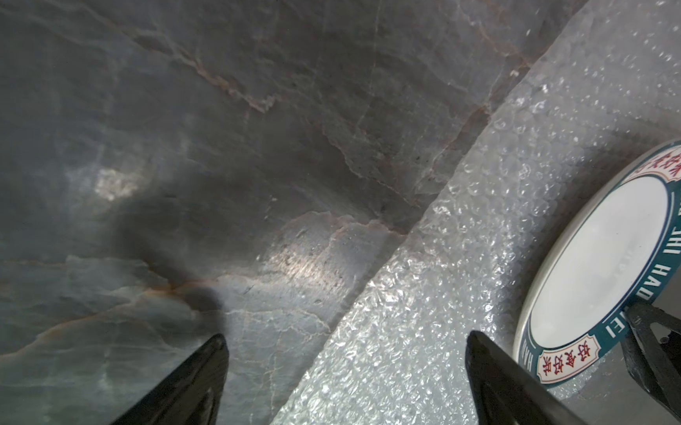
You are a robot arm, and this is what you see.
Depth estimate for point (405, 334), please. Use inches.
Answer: 5.7 inches.
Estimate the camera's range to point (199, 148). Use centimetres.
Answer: 7.8 centimetres.
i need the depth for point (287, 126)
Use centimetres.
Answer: 8.4 centimetres.
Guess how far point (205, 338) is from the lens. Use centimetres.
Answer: 10.1 centimetres.
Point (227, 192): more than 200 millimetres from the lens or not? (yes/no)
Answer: No.
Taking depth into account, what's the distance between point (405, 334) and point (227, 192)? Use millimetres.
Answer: 116 millimetres.
